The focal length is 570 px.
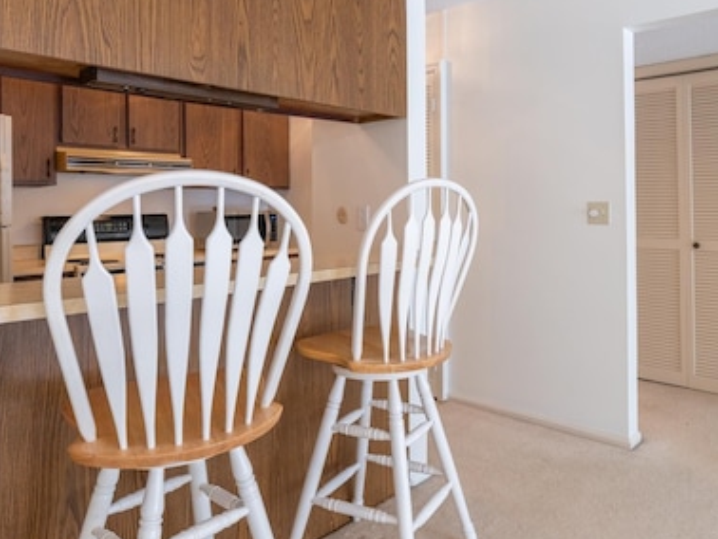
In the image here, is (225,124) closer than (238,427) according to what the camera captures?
No

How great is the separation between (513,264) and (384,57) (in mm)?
1371

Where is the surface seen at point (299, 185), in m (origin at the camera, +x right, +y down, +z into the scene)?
(-0.42, -0.64, 4.17)

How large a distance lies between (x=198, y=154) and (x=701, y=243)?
325 cm

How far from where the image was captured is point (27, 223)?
11.3ft

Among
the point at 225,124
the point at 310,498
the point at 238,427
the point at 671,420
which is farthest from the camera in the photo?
the point at 225,124

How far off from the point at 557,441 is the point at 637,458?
1.17ft

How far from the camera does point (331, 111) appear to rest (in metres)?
2.18

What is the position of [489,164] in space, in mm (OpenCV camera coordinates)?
(723, -587, 3030)

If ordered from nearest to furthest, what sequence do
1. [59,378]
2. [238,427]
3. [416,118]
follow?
[238,427] < [59,378] < [416,118]

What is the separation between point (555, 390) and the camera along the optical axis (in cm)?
289

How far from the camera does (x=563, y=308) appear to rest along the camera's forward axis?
2816 millimetres

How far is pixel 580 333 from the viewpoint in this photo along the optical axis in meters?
2.76

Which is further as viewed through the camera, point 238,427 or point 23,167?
point 23,167

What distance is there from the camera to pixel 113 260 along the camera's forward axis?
327cm

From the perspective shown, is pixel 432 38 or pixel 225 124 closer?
pixel 432 38

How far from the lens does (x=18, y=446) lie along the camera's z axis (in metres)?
1.40

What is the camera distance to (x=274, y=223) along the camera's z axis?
13.8 feet

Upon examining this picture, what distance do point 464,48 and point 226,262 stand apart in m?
2.50

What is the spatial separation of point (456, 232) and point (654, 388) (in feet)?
8.45

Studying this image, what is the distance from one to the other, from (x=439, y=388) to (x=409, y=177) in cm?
154

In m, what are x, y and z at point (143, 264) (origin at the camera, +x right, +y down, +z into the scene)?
(-0.38, -0.02, 1.05)

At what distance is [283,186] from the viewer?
13.9 ft
